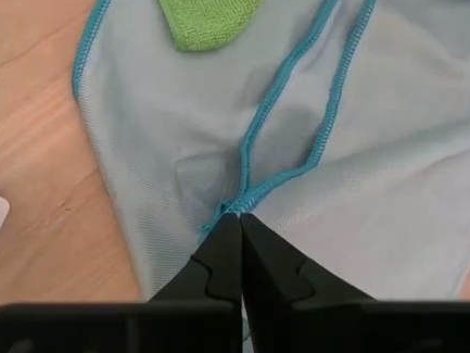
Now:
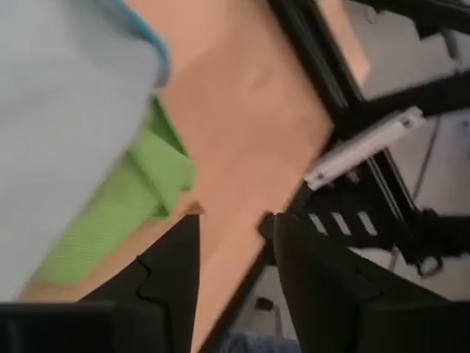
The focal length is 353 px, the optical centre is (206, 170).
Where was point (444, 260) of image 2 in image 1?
out of view
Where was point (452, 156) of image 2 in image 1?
out of view
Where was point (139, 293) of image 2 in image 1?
on the gripper
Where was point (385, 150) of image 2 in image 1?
out of view
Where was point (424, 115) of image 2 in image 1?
out of view
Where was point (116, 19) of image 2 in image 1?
out of view
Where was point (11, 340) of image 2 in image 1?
on the gripper
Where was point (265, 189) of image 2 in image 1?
out of view
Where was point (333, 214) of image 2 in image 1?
out of view
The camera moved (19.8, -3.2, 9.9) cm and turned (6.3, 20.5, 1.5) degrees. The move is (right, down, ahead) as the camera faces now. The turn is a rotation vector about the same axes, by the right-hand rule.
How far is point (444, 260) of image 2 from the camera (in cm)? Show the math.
In image 1: out of view, so can't triangulate
Depth by eye ≈ 53.1 cm
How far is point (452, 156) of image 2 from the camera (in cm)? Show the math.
In image 1: out of view, so can't triangulate
Depth by eye ≈ 342.8 cm
